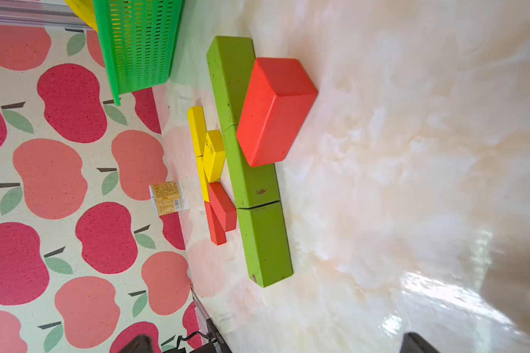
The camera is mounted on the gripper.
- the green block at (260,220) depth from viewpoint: 20.6 centimeters
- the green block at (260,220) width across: 3.8 centimeters
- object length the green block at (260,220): 6.0 centimeters
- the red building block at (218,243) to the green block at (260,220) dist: 18.3 centimeters
